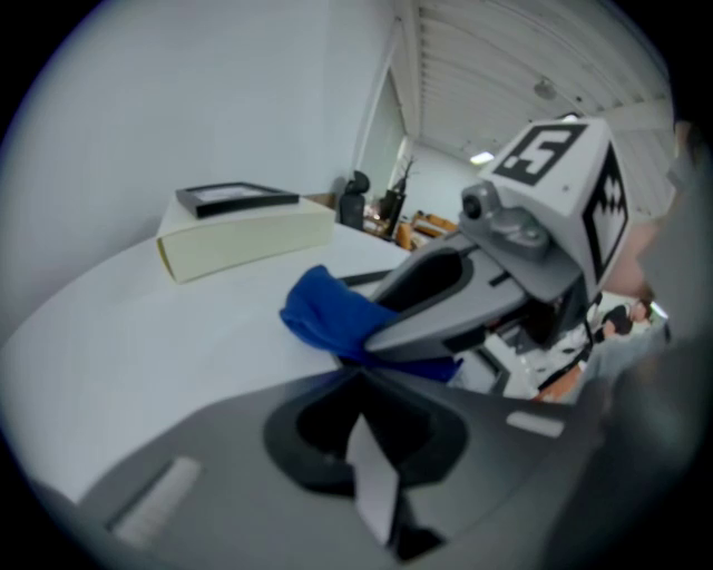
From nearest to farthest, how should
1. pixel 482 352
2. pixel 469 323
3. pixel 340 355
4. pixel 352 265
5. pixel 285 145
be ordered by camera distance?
pixel 469 323, pixel 340 355, pixel 482 352, pixel 352 265, pixel 285 145

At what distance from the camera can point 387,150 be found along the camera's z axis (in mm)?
2387

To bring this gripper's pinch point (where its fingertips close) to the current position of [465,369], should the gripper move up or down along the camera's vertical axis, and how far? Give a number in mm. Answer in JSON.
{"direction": "down", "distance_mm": 29}

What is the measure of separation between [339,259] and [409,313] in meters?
0.176

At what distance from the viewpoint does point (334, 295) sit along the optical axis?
0.377 ft

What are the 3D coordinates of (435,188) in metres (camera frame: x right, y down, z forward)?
(1.924, -2.365, 3.612)

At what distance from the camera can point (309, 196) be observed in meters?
0.849

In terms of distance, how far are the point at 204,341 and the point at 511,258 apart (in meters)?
0.219

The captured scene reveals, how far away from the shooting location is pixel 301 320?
100 millimetres

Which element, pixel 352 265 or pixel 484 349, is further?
pixel 352 265

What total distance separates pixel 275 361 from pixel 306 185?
913 mm

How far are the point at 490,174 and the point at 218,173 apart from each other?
1.952ft

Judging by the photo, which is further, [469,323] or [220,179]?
[220,179]

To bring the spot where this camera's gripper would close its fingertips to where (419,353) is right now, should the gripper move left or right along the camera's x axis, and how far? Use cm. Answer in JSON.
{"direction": "right", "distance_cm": 3.0}

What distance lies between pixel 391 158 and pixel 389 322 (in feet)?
12.052

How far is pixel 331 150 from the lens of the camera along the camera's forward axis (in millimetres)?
843

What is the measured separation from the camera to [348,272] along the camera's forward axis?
234 millimetres

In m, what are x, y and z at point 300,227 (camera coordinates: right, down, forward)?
(-0.083, -0.083, 0.232)

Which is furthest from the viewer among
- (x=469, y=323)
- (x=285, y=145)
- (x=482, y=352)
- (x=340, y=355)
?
(x=285, y=145)

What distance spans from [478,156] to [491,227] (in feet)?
14.873

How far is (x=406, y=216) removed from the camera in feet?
13.212

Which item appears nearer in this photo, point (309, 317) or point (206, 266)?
point (309, 317)

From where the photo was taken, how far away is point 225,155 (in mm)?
332

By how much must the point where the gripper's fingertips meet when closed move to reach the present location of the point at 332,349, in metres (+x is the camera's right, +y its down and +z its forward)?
(-0.025, -0.009, 0.000)

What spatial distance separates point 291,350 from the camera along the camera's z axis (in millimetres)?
126

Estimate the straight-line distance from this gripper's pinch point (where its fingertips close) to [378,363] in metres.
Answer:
0.009

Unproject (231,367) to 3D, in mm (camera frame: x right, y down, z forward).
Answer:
(-93, 62, 100)
